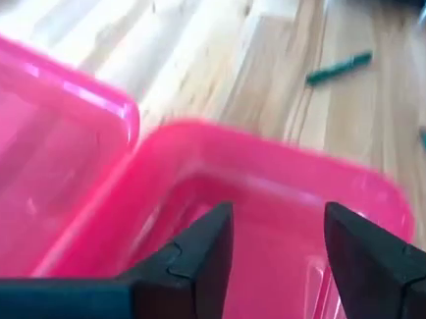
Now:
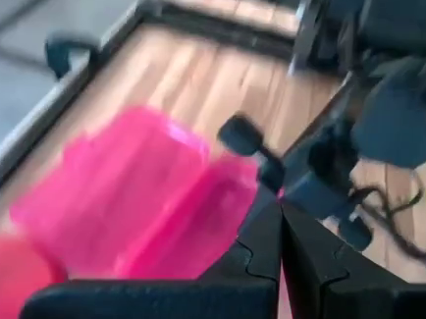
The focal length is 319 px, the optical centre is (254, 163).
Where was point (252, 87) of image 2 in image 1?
[267, 18]
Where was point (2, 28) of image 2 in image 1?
out of view
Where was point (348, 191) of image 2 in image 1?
moved
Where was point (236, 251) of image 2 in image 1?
on the gripper
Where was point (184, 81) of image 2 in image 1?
[141, 7]
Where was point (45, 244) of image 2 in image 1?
out of view
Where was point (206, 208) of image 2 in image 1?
hidden
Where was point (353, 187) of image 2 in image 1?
moved
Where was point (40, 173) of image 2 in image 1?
out of view
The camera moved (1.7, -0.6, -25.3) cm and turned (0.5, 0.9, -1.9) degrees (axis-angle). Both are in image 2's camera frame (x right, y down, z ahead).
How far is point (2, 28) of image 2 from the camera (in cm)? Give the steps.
Same point in image 1: out of view, so can't triangulate
Estimated depth ≈ 170.9 cm
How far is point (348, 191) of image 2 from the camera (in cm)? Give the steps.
Same point in image 1: it moved, so can't triangulate
Estimated depth ≈ 25.5 cm
